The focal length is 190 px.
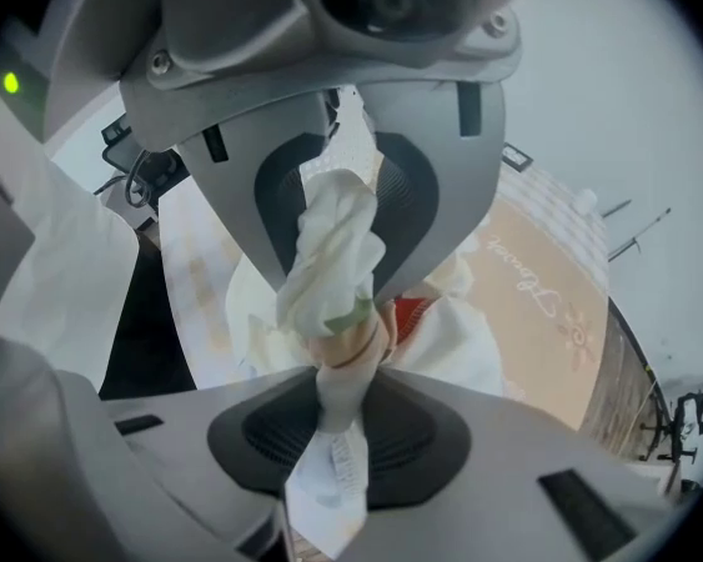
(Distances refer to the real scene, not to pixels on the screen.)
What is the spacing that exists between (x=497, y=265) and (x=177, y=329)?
492 mm

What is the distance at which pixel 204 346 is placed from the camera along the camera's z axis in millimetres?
208

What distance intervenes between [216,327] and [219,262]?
4.32 inches

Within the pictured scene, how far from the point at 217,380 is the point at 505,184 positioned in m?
0.64

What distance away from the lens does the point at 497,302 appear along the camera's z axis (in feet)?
0.73

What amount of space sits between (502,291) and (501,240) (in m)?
0.10

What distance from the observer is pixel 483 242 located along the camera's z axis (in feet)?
0.87

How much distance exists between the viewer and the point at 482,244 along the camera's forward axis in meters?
0.26

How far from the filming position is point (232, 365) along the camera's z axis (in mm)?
199

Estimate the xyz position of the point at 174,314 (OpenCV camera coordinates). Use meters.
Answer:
(-0.279, 0.057, 0.229)

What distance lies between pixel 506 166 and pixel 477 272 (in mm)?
388

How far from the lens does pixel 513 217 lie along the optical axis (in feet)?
0.94

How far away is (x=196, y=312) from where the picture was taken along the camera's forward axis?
230 millimetres

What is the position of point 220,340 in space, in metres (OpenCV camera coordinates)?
(-0.172, 0.081, 0.213)

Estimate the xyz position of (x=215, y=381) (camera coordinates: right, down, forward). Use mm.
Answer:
(-168, 129, 189)

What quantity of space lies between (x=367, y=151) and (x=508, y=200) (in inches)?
12.26

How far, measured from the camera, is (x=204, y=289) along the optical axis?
246mm

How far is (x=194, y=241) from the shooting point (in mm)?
292
